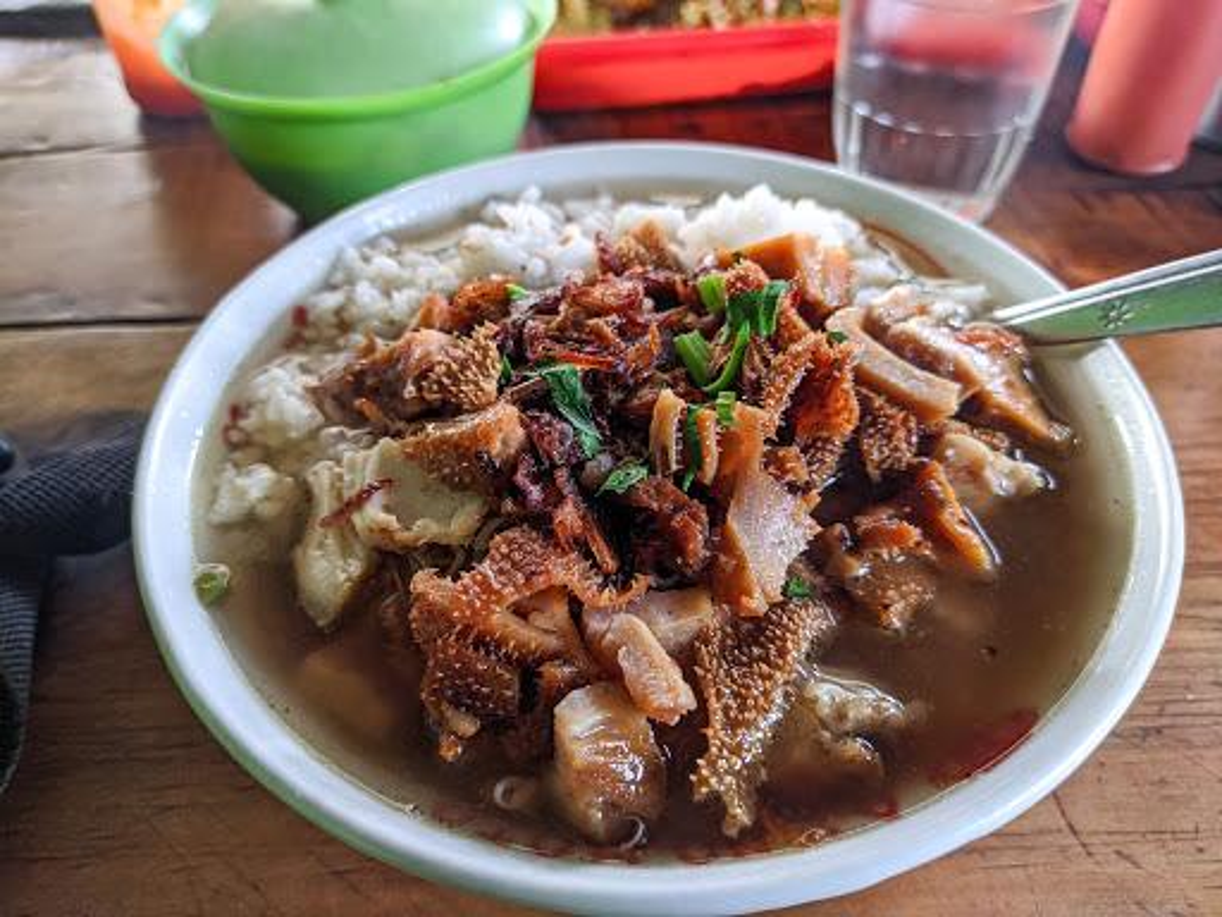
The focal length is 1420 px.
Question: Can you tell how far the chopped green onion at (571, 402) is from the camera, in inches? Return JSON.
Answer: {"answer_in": 11.1}

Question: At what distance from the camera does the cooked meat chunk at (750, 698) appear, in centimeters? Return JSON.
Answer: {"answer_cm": 25.9}

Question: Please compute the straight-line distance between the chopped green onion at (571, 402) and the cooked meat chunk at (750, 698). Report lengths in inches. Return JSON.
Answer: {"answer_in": 2.7}

